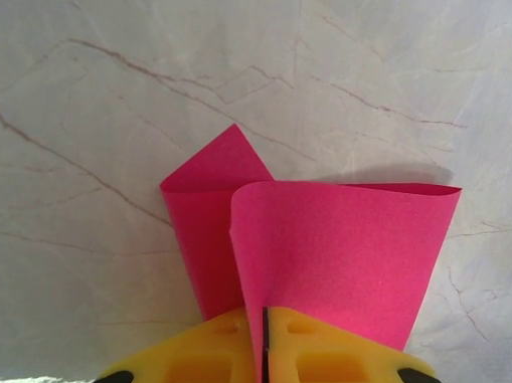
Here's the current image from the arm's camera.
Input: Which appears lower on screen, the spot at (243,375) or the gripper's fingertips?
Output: The spot at (243,375)
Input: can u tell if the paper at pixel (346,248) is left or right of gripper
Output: Right
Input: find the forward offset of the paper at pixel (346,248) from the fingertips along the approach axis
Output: Around 0.8 cm
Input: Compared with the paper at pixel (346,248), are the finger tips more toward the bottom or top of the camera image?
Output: Bottom
